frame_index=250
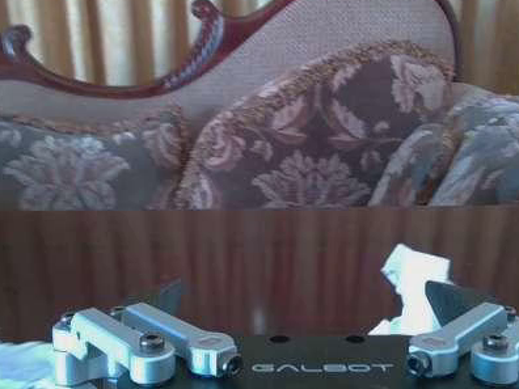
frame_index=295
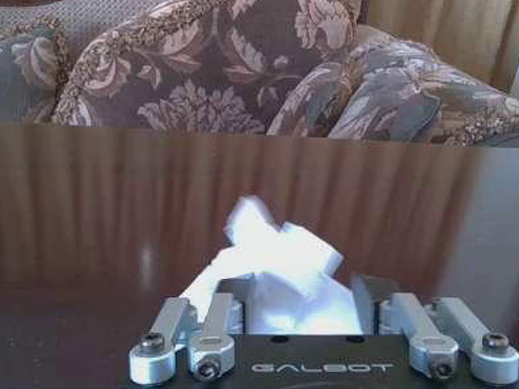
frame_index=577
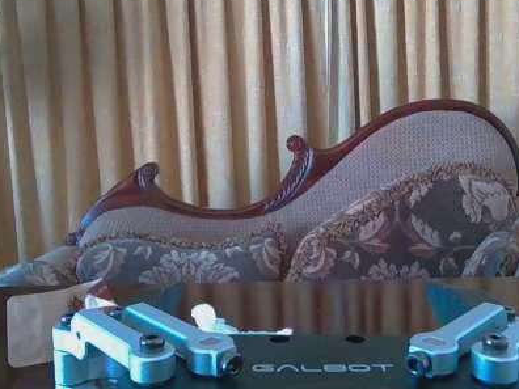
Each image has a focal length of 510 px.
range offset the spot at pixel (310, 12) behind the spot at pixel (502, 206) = 76 cm.
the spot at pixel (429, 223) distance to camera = 157 cm.
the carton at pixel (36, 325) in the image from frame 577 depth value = 52 cm.
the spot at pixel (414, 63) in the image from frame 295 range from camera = 114 cm.
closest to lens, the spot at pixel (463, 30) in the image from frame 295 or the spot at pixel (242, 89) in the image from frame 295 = The spot at pixel (242, 89) in the image from frame 295.
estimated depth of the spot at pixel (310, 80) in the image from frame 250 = 136 cm.
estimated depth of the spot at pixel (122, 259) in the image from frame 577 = 170 cm.
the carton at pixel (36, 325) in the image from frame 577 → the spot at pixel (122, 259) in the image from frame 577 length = 120 cm.
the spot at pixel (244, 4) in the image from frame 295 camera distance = 123 cm.
